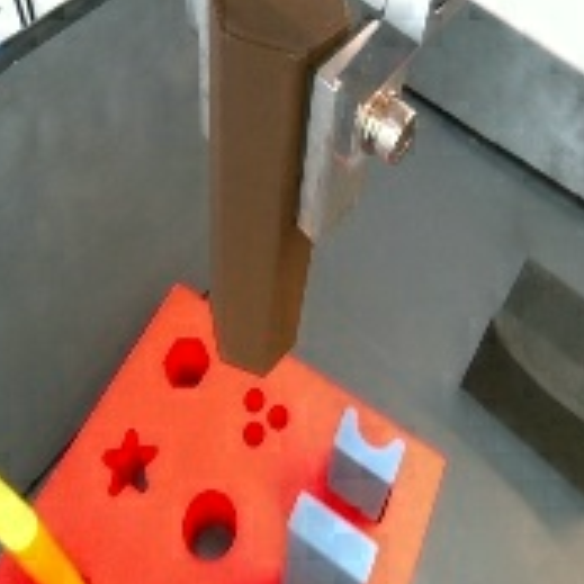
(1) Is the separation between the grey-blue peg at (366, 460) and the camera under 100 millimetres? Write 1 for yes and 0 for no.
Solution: 0
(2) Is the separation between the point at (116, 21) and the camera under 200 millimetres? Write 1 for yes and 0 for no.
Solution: 0
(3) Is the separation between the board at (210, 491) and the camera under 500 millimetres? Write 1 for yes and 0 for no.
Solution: 1
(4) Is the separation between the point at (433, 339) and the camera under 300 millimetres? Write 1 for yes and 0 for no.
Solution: 0
